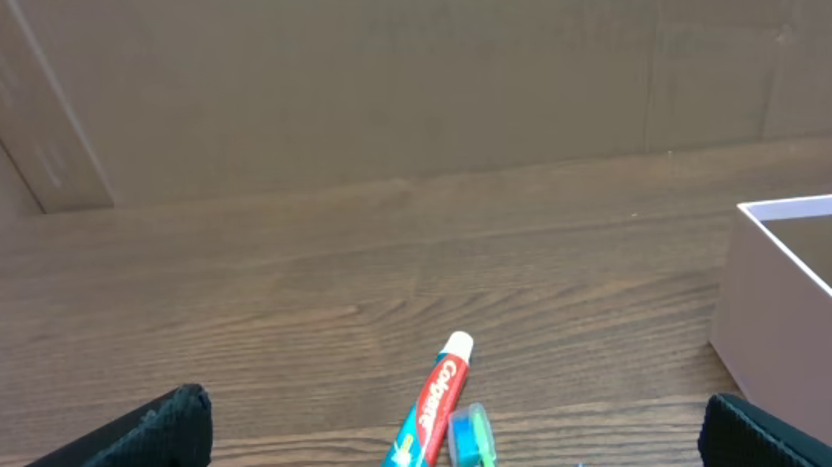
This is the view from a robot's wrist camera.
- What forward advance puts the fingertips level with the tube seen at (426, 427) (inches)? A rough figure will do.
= 5
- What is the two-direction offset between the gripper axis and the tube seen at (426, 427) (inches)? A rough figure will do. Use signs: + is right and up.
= [-1, -6]
